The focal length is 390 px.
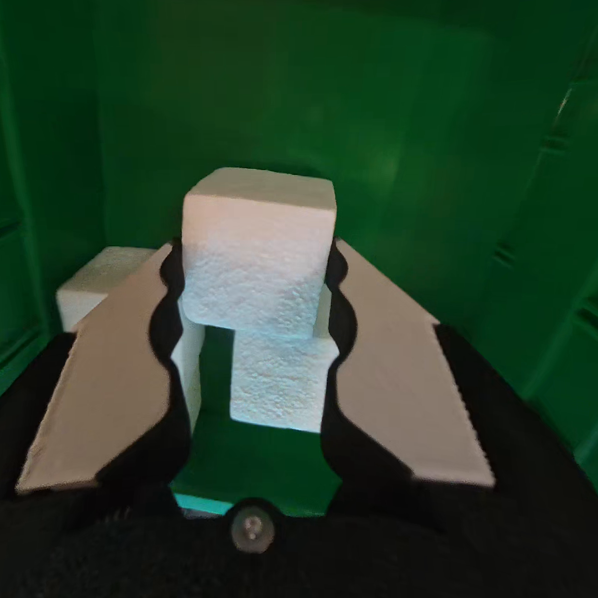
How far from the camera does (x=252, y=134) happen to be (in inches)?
6.23

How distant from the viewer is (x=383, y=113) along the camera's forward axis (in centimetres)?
15.6

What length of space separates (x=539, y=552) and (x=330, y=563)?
0.030 metres

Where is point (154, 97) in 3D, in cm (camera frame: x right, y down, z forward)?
(-6.1, -8.4, 15.1)

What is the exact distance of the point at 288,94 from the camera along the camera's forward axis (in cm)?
15.2

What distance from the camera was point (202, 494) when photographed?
0.200 m

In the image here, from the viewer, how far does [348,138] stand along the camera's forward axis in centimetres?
16.0

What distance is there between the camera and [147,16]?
0.137 metres

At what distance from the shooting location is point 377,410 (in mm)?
76

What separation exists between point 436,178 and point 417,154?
0.044 feet

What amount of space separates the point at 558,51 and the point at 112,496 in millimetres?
192

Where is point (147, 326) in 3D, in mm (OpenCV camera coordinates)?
(-37, 6, 89)

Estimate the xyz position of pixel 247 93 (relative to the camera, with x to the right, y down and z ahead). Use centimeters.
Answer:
(-2.2, -8.3, 15.1)

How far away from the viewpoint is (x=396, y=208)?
17.4cm

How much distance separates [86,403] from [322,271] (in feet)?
0.270

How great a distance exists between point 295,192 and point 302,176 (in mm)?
36

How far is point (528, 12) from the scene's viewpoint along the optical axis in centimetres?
14.1
